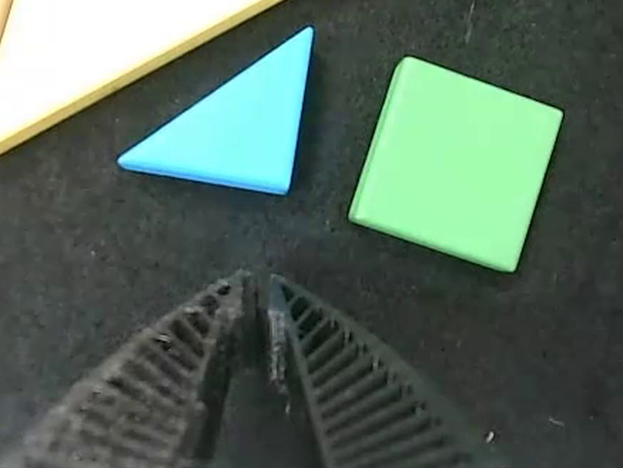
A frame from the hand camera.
d(the surface at x=278, y=37, the surface at x=324, y=179)	31 mm
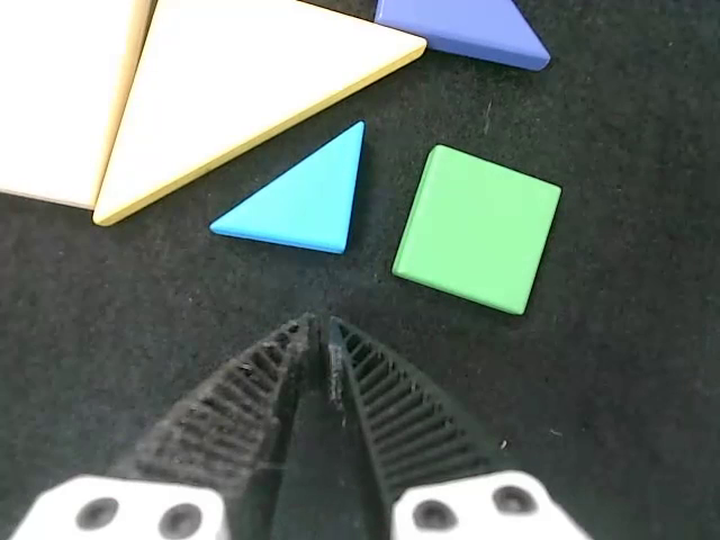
d(the surface at x=515, y=63, the surface at x=135, y=350)	126 mm
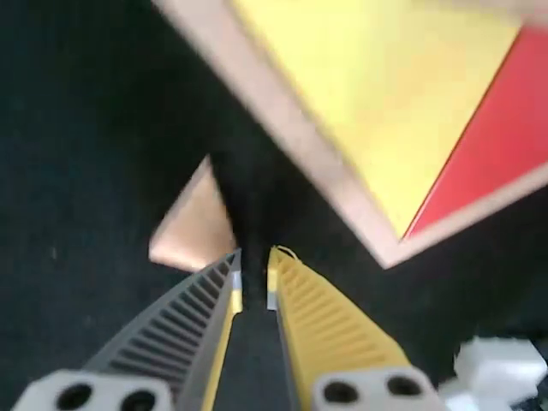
d(the surface at x=116, y=157, the surface at x=142, y=119)	13 mm
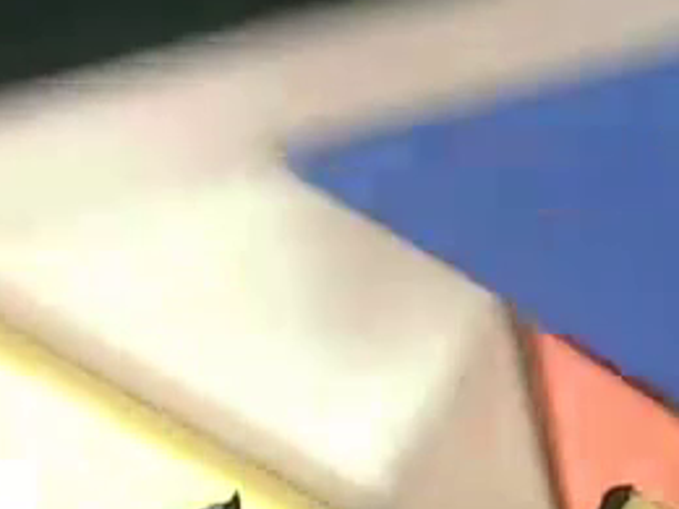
d(the surface at x=30, y=374, the surface at x=84, y=157)	29 mm
